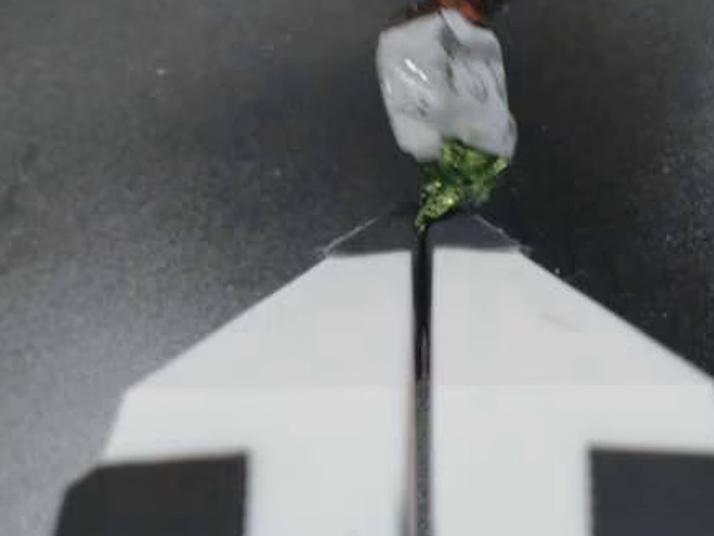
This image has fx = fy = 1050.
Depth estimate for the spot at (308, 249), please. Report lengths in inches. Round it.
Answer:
roughly 15 in
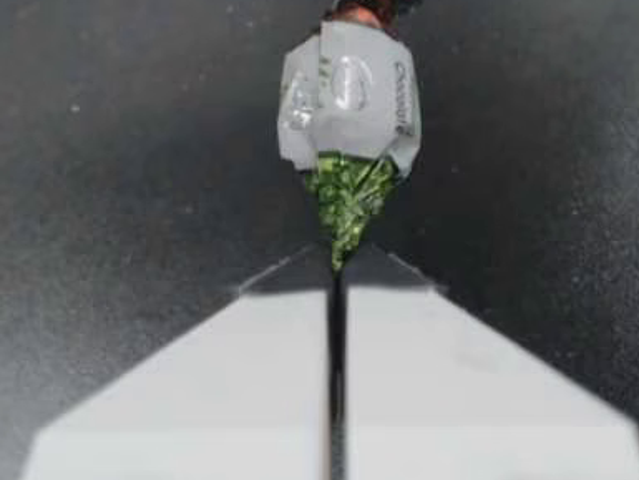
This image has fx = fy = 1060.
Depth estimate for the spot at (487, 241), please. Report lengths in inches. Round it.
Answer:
roughly 15 in
